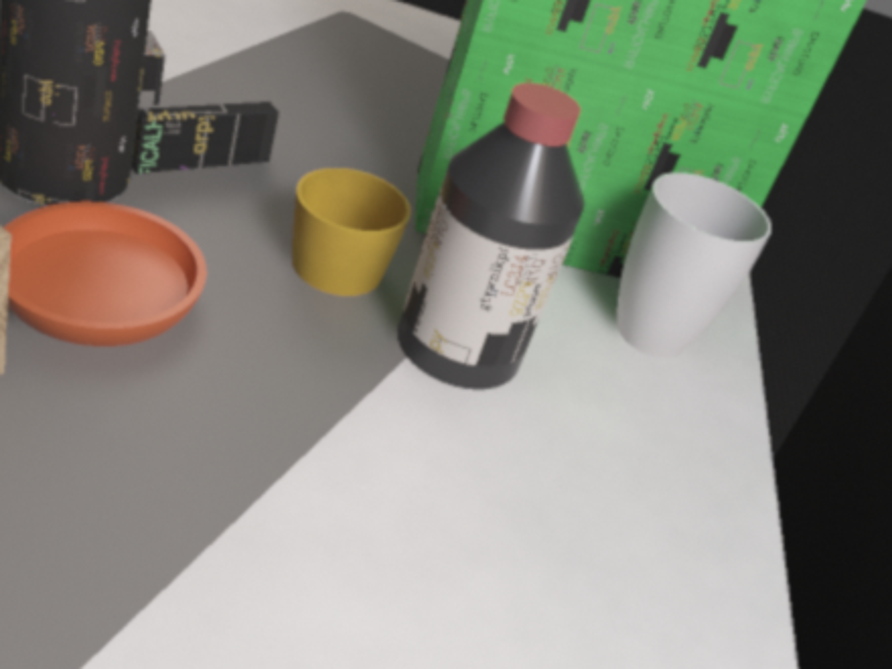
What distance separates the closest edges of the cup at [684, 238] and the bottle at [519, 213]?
2.1 in
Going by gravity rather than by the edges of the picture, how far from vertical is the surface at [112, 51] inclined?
0°
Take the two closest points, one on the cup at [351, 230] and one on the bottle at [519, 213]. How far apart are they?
0.7 in
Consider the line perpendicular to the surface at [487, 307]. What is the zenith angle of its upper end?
90°
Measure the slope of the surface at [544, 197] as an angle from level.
56°
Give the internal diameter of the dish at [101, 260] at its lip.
3.4 in
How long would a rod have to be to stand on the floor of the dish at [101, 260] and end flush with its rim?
0.4 in
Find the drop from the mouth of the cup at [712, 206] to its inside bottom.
3.1 in
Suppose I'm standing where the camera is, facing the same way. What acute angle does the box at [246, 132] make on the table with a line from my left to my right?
34°
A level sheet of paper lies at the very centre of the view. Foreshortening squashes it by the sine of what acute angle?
37°
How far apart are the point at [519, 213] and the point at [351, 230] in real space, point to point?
3.7 in
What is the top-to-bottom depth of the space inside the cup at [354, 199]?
1.4 in
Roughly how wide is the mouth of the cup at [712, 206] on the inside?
2.3 in
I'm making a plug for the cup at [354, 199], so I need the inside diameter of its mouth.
2.1 in
